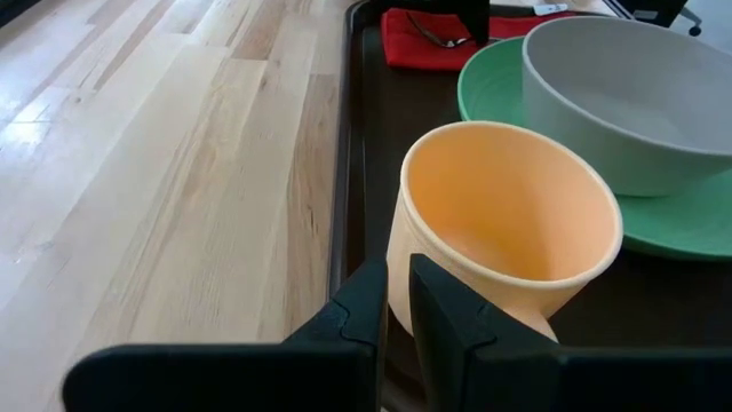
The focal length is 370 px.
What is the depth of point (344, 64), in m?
0.360
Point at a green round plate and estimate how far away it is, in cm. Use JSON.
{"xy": [677, 224], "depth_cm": 24.6}
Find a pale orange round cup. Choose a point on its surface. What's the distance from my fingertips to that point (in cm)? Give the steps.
Where the fingertips would meet: at (402, 274), depth ≈ 11.0 cm
Pale orange round cup: at (507, 212), depth ≈ 19.2 cm
Forward = object depth - fingertip depth = 19.2 - 11.0 = 8.2 cm
Right of the fingertips ≈ 6.2 cm
Down from the fingertips ≈ -1.7 cm
Distance = sqrt(forward^2 + right^2 + down^2) = sqrt(8.2^2 + 6.2^2 + (-1.7)^2) = 10.4 cm
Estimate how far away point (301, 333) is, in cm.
6.4
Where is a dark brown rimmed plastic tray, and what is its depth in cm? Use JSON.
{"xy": [657, 302], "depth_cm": 22.2}
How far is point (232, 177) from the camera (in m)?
0.266
